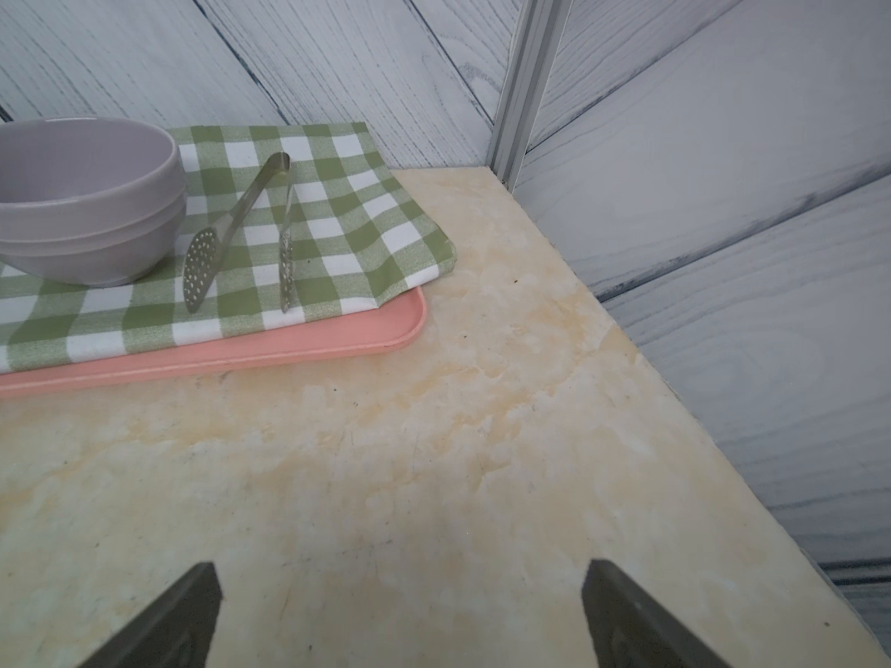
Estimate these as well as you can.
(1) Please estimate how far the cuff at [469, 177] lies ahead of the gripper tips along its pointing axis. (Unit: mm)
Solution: I don't see any cuff in this image.
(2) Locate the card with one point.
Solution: I don't see the card anywhere in the frame.
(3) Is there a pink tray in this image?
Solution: Yes
